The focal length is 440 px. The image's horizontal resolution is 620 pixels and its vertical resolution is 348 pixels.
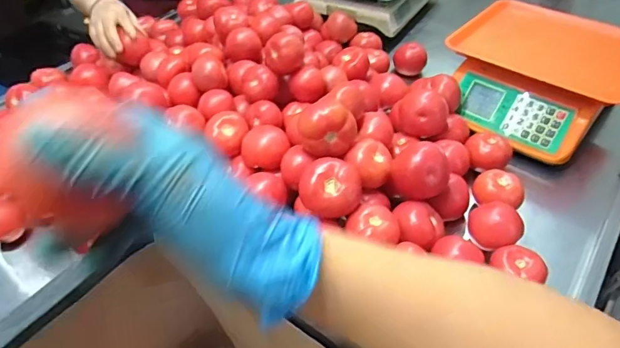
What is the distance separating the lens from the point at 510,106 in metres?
0.748

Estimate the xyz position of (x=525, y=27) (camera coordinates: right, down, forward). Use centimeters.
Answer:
(41.2, -28.2, 84.8)

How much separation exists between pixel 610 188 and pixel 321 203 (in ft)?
1.485

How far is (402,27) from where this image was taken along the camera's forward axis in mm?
1022

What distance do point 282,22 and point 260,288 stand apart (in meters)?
0.772

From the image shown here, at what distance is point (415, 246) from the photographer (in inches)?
22.58

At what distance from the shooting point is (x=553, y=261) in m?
0.628

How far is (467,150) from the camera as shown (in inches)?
27.31

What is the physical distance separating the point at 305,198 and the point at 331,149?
0.079 m

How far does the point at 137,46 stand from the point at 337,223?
0.538 meters

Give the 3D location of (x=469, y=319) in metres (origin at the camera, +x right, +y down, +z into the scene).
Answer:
(0.083, 0.076, 0.232)

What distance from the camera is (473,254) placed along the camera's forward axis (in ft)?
1.836

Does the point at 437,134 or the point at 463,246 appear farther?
the point at 437,134

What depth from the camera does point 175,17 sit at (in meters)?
1.132

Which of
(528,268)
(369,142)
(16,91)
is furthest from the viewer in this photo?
(16,91)

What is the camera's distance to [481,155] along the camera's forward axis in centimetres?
70.2

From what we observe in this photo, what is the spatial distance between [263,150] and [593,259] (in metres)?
0.477

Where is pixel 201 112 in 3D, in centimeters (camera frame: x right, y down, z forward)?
(-17.8, -10.0, 72.8)

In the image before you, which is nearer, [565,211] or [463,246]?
[463,246]

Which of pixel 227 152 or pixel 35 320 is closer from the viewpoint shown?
pixel 35 320

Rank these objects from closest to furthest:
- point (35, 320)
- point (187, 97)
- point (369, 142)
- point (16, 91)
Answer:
point (35, 320) → point (369, 142) → point (187, 97) → point (16, 91)

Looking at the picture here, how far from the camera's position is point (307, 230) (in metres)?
0.226

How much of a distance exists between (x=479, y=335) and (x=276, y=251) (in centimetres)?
11.5
